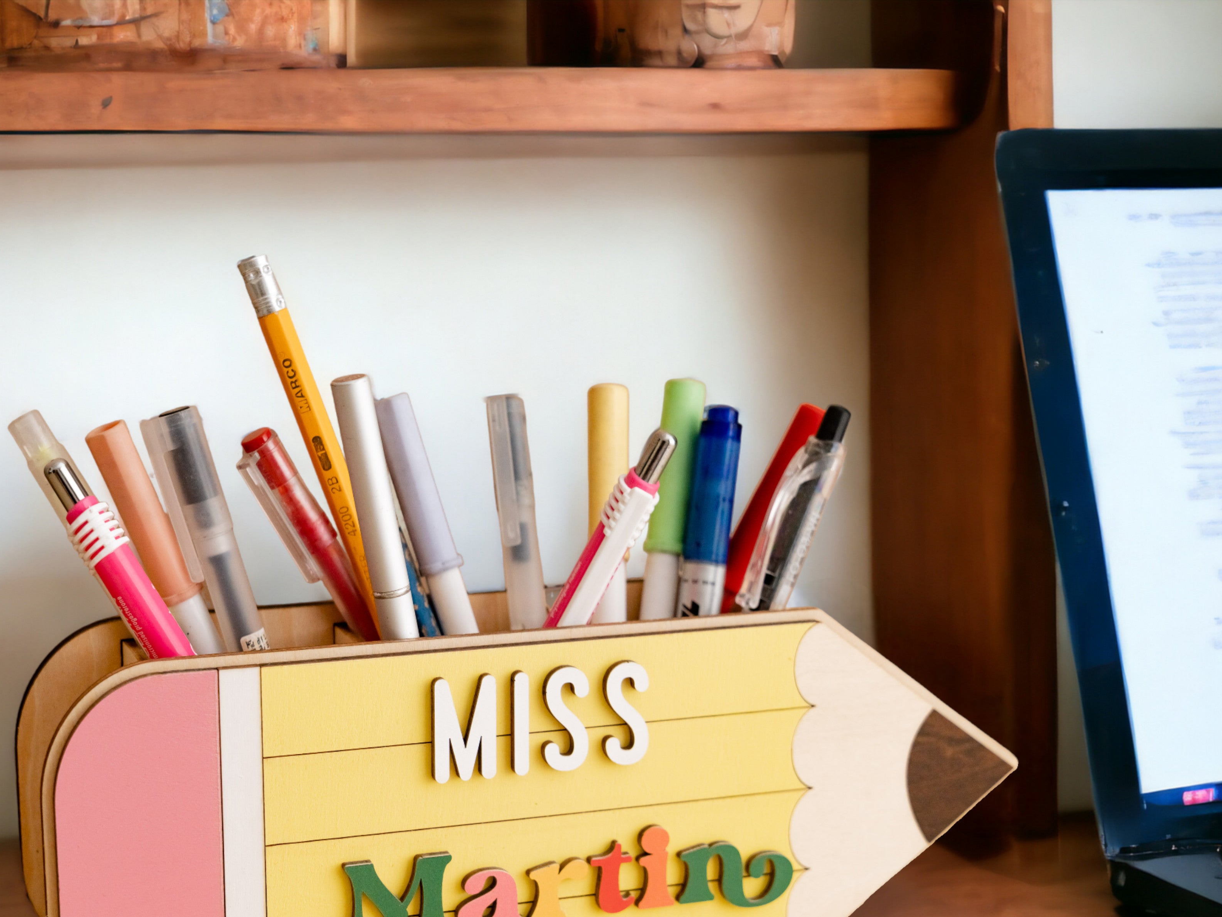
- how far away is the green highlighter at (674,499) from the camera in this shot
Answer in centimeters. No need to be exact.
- 39 centimeters
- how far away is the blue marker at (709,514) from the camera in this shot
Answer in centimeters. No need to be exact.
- 38 centimeters
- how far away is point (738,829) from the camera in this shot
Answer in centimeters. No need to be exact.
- 36 centimeters
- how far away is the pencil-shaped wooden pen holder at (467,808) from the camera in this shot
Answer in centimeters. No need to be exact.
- 34 centimeters
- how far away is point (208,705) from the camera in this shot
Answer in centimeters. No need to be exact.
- 33 centimeters
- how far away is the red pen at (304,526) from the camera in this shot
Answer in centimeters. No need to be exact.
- 37 centimeters
